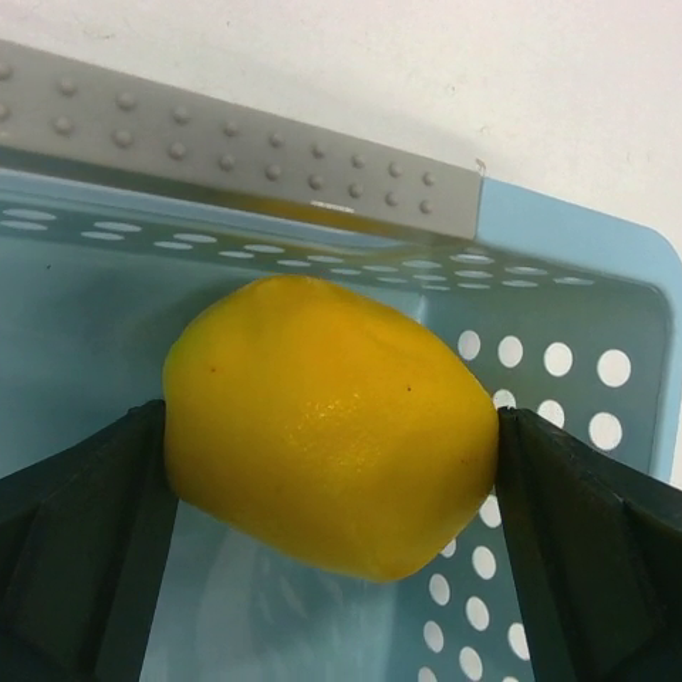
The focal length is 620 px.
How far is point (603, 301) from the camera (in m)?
0.142
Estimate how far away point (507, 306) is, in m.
0.167
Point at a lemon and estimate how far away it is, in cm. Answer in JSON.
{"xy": [330, 412], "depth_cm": 11.2}
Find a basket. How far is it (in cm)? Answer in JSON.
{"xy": [67, 266], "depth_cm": 14.4}
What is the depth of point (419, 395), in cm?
11.7
